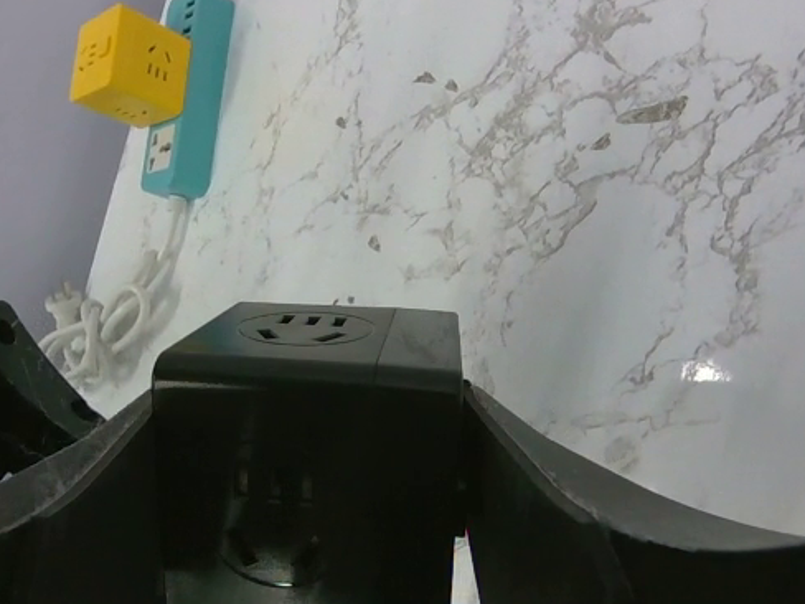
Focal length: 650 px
Question: What's the yellow plug's width? In millimeters, please. A rough figure will do. Digits only.
Answer: 77

